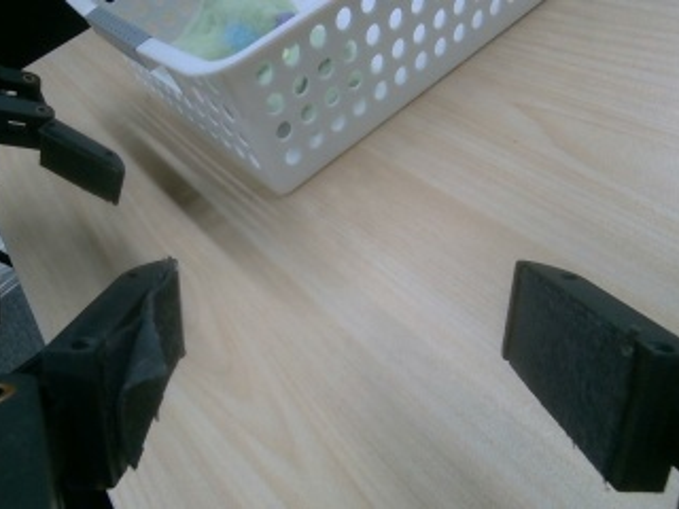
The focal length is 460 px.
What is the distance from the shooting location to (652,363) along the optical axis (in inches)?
2.69

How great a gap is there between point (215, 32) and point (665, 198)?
0.242 metres

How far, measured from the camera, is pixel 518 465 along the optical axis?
0.149 meters

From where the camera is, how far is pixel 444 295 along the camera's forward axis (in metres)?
0.190

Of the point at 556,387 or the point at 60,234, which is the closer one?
the point at 556,387

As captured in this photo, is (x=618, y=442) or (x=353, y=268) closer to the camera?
(x=618, y=442)

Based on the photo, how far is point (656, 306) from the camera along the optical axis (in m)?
0.170

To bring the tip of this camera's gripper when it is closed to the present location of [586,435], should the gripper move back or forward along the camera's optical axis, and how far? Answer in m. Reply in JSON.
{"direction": "back", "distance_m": 0.033}

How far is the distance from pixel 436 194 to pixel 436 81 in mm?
85

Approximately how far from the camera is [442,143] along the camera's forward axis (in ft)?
0.796

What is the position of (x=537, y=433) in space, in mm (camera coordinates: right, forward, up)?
(63, 153, -57)

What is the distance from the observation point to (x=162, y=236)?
0.250m

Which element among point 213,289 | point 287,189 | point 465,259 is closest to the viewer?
point 465,259

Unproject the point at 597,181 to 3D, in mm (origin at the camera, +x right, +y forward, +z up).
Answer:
(110, 207, 32)

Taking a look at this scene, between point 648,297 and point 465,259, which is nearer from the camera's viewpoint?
point 648,297

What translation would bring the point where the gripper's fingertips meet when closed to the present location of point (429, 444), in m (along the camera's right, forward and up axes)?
(0.031, 0.045, -0.057)

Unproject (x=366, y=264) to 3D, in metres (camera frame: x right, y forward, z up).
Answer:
(0.011, 0.208, -0.004)

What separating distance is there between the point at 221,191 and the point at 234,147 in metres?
0.029

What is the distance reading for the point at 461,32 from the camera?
0.261 meters

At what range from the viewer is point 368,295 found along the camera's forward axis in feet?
0.650

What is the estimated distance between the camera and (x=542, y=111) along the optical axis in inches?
9.49

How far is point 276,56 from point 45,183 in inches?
8.83

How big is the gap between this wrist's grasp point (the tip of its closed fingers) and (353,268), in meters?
0.096

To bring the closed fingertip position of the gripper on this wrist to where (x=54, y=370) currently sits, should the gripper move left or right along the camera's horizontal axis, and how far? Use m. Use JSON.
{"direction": "left", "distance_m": 0.038}

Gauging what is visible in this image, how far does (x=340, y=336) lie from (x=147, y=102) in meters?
0.262

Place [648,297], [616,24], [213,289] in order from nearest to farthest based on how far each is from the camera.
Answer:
[648,297] < [213,289] < [616,24]

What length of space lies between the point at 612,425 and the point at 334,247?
0.153 meters
